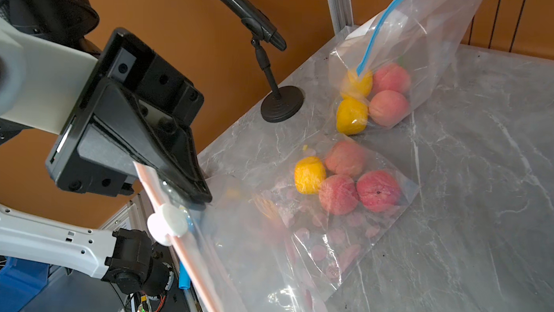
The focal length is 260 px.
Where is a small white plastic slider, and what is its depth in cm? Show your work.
Position in the image: (166, 222)
Edge pixels: (155, 208), (176, 236)
Size in pixels = sqrt((176 - 155)**2 + (236 - 208)**2) = 35 px
Real size ~ 1.6 cm
Depth = focal length * real size / size in pixels = 260 * 1.6 / 35 = 11.9 cm
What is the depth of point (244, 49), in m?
0.702
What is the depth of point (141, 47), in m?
0.164
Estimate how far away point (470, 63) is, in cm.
50.4
